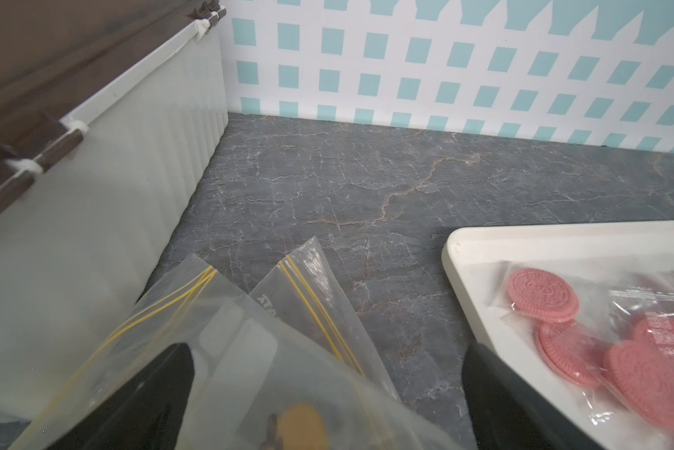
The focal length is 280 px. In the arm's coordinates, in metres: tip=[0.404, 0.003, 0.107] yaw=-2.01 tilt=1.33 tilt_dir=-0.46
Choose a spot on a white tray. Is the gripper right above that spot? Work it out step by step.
White tray: pixel (590, 251)
Where the gripper would land: (308, 437)
Offset right in the picture ≈ 0.258 m
Offset up in the picture ≈ 0.132 m
Picture right, in the arm's axes = (cos(yaw), sin(yaw)) = (cos(-2.01), sin(-2.01)) = (-0.425, -0.905)
Picture up, in the arm's axes = (-sin(yaw), cos(yaw)) = (0.905, -0.425)
Move = offset right * picture right + offset up * picture up = 0.258 * (-0.425, -0.905) + 0.132 * (0.905, -0.425) = (0.010, -0.290) m
New position = tip + move = (0.404, 0.003) + (0.010, -0.290) = (0.414, -0.287) m
Distance to move = sqrt(0.010^2 + (-0.290)^2) = 0.290 m
Lined up (within 0.02 m)? 0.290 >= 0.02, so no
